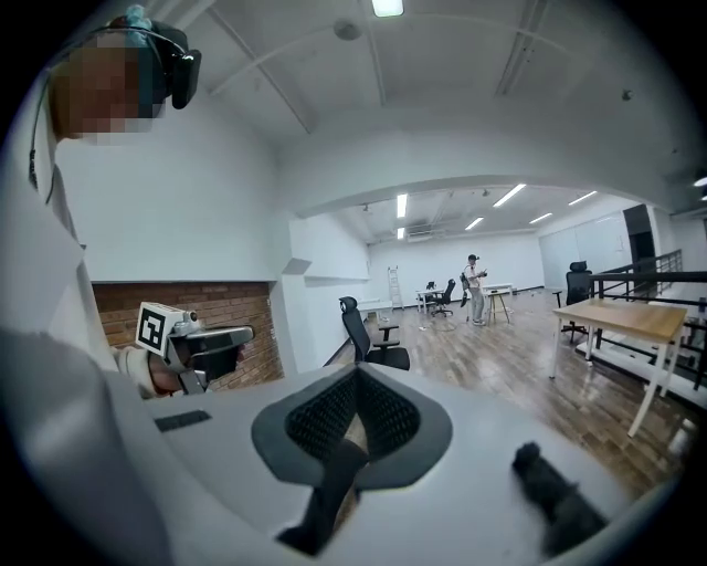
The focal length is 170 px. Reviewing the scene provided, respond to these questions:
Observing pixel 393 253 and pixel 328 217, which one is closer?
pixel 328 217

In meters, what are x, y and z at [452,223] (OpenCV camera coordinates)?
(3.651, -2.255, 5.686)

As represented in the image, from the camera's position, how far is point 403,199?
10.316 ft

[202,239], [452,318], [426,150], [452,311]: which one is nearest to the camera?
[202,239]

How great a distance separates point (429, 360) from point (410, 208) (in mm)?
4168

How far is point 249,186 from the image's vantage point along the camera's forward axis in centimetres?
132.4

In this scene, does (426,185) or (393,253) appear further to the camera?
(393,253)

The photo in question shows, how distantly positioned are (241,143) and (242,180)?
440 millimetres

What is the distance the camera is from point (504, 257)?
5332mm

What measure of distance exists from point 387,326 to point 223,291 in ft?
5.776

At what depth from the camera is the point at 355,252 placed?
5134mm

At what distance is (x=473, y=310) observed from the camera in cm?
359.2

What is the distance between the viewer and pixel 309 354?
6.236 feet

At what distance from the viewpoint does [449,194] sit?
3812 millimetres

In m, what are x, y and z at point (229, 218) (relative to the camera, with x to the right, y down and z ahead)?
(-1.036, -0.526, 1.120)

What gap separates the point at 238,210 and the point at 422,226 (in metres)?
6.132

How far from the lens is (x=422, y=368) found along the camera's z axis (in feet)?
7.129
